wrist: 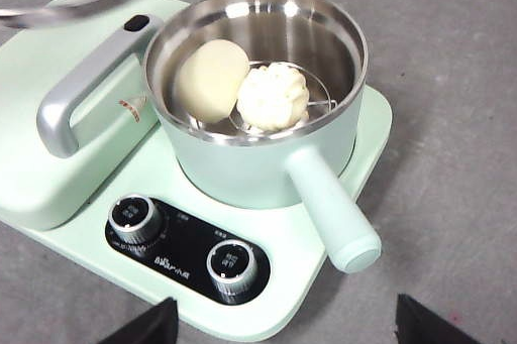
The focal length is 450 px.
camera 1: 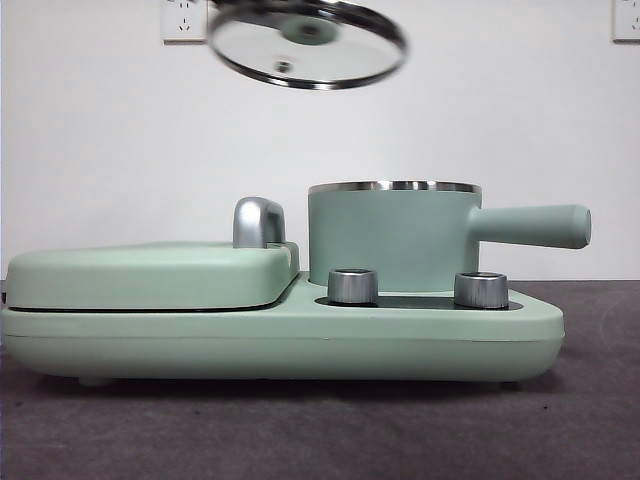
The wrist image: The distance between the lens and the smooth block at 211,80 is 13.2 in.
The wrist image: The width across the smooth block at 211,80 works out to 2.5 in.
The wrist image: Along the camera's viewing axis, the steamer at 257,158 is 11.6 in out.
